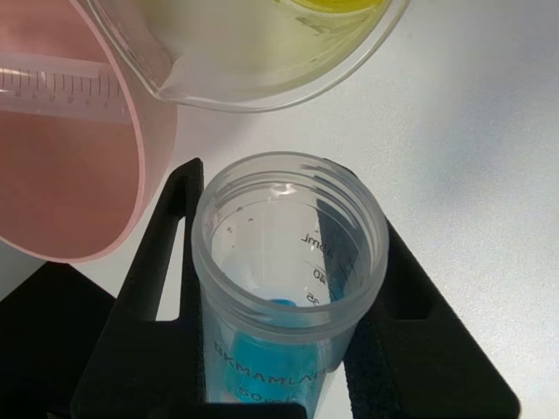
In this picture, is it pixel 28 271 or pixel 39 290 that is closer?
pixel 28 271

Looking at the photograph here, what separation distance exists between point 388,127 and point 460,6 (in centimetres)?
5.5

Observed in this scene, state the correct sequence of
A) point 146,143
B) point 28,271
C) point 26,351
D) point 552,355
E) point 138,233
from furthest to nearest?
point 26,351, point 28,271, point 138,233, point 552,355, point 146,143

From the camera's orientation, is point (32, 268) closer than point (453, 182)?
No

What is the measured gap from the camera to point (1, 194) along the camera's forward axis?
0.237 meters

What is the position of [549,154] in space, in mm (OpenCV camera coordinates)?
(106, -22, 198)

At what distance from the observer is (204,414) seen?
0.062 metres

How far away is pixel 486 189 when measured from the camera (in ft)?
0.700

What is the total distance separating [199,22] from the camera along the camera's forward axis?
21.4 cm

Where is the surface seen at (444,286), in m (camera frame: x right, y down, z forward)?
(0.081, 0.038, 0.247)

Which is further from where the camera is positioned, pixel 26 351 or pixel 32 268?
pixel 26 351

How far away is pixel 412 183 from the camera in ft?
0.732

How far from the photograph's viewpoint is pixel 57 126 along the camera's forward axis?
0.257 meters

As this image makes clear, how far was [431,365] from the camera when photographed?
2.93 inches

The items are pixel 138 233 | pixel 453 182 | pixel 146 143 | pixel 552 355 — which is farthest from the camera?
pixel 138 233

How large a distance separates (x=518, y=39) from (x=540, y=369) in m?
0.166

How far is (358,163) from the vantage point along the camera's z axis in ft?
0.742

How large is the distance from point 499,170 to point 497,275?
5.5cm

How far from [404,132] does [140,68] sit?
0.130m

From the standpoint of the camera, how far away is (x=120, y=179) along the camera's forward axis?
251 millimetres

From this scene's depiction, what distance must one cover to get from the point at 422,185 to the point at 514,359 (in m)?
0.108

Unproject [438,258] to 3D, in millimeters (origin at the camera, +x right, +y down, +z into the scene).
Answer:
(76, 23, 239)

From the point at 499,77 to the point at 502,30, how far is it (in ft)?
0.057
